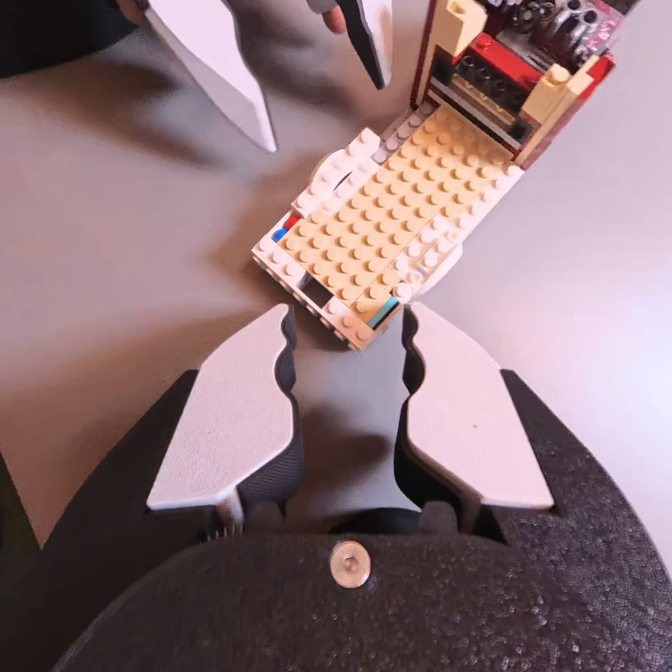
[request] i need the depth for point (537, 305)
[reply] 15.4 centimetres
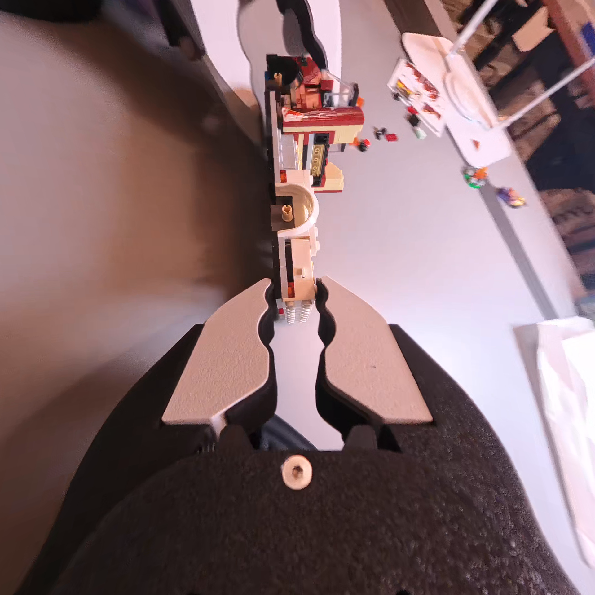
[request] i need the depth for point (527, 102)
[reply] 221.1 centimetres
